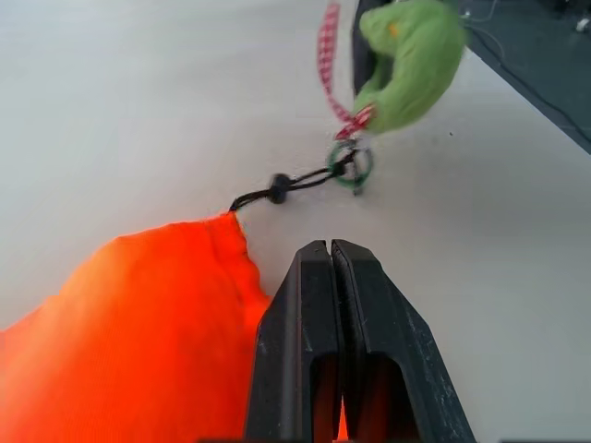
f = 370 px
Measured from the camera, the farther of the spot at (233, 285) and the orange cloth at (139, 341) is the spot at (233, 285).
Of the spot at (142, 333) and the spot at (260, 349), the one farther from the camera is the spot at (142, 333).
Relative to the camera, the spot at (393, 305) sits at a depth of 0.069 meters.
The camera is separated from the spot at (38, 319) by 0.115 meters.
